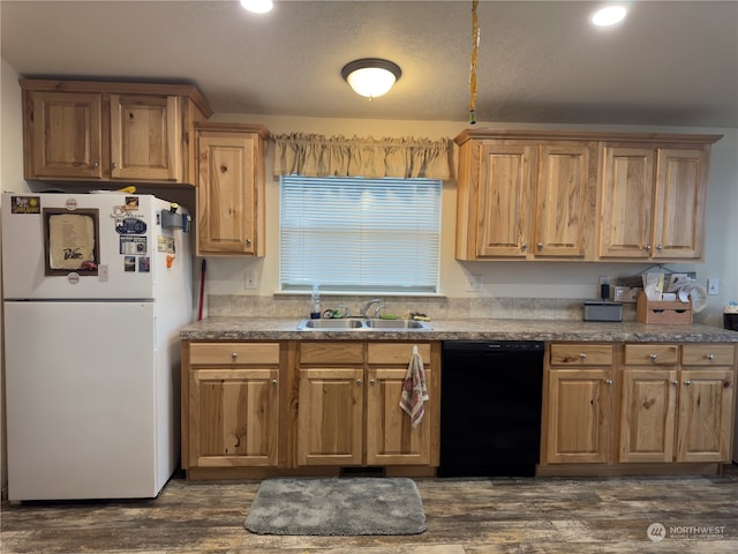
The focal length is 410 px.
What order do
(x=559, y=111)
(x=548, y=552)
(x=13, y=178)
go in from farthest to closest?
(x=559, y=111)
(x=13, y=178)
(x=548, y=552)

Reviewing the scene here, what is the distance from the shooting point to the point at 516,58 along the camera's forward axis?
2236 millimetres

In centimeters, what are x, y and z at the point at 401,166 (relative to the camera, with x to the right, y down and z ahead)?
(23, -78, 288)

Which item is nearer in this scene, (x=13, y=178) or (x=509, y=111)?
(x=13, y=178)

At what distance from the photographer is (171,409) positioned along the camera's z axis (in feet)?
8.01

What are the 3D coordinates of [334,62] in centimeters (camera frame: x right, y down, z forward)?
(-19, -120, 229)

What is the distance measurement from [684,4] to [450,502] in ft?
8.92

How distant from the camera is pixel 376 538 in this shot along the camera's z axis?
1.99m

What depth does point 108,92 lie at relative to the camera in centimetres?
241

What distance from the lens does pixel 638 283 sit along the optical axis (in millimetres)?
3078

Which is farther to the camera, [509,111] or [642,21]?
[509,111]

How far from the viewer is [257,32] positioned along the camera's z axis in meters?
2.06

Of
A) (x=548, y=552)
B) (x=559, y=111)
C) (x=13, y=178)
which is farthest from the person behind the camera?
(x=559, y=111)

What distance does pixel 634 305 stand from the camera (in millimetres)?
3055

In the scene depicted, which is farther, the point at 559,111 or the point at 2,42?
the point at 559,111

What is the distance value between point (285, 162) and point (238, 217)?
537 millimetres

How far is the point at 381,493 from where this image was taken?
2.33m

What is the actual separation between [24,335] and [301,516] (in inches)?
67.9

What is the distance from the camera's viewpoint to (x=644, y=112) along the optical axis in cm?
283

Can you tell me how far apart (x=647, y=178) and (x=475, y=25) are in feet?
5.81

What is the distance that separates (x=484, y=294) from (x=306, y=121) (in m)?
1.84

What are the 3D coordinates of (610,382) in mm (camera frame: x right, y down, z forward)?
(1492, 651, 2508)

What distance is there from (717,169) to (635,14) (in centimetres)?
185
